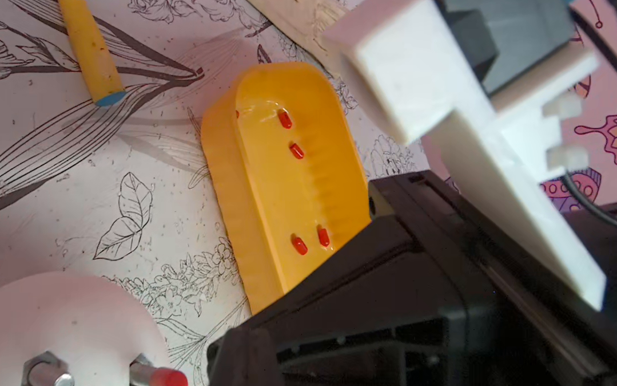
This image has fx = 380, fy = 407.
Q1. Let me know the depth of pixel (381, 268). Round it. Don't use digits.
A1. thirteen centimetres

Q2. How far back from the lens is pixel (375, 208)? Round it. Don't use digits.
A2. seventeen centimetres

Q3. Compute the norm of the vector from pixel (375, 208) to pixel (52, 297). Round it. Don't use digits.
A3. fourteen centimetres

